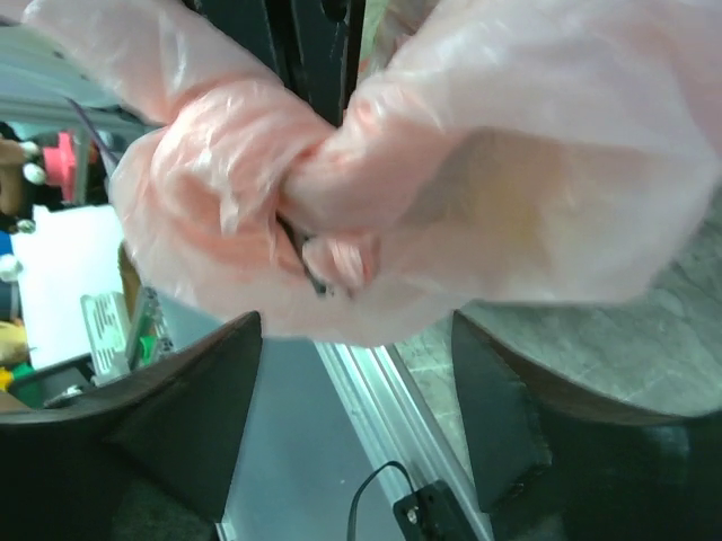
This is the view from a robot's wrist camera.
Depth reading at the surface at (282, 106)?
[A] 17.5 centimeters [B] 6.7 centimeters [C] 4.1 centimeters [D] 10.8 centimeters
D
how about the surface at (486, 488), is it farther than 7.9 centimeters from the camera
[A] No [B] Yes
B
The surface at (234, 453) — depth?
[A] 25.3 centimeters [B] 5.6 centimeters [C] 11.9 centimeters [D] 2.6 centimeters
C
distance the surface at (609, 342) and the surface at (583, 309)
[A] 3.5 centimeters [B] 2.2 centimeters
B
